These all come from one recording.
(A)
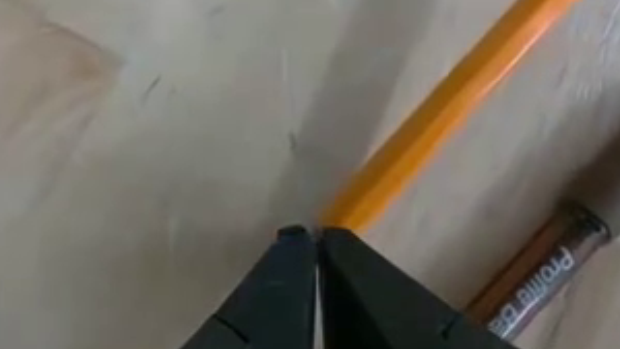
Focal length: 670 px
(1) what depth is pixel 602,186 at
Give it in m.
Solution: 0.117 meters
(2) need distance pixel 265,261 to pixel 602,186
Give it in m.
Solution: 0.061 meters
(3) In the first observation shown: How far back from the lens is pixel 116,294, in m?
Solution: 0.103 meters
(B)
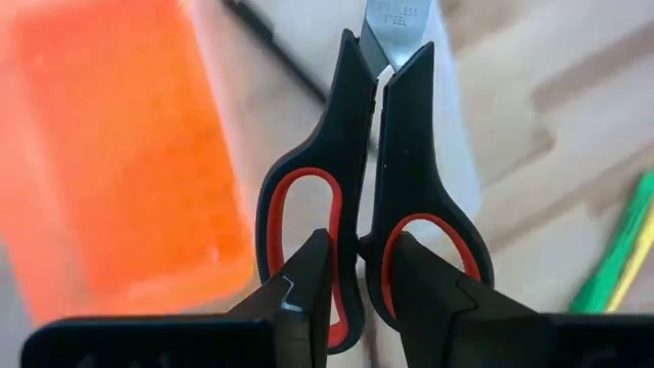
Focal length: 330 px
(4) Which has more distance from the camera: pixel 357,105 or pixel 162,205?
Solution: pixel 162,205
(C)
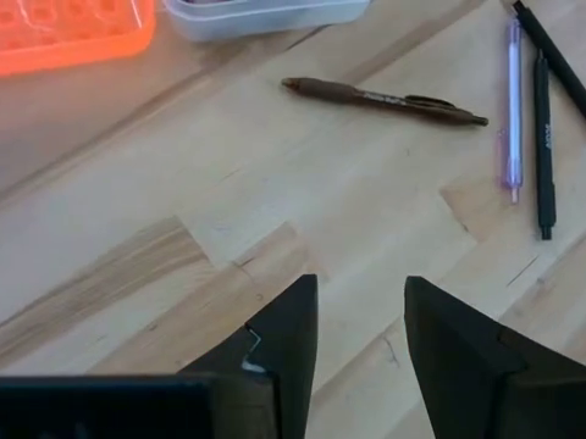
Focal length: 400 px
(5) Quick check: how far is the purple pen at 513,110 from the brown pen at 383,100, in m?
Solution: 0.100 meters
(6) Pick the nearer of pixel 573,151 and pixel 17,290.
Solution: pixel 17,290
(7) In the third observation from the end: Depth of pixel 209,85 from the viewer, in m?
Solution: 0.108 meters
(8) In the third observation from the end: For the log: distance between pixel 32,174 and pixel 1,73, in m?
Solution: 0.016 meters
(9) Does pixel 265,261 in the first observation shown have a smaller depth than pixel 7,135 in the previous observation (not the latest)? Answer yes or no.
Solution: yes
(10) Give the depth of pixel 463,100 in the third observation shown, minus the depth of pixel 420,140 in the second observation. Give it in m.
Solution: 0.180 meters
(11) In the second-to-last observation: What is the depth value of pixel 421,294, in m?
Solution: 0.074 meters
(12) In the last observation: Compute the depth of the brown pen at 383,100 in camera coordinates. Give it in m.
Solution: 0.261 meters
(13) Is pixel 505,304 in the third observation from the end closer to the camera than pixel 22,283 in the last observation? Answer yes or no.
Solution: yes
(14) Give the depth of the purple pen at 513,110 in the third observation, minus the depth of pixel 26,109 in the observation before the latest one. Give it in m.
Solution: 0.040 meters
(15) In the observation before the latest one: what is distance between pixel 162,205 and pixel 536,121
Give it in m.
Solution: 0.283 meters
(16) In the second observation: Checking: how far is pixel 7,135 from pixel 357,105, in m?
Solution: 0.277 meters
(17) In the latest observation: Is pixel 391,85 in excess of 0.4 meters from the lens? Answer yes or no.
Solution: no
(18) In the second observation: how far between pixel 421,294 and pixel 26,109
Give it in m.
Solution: 0.299 meters
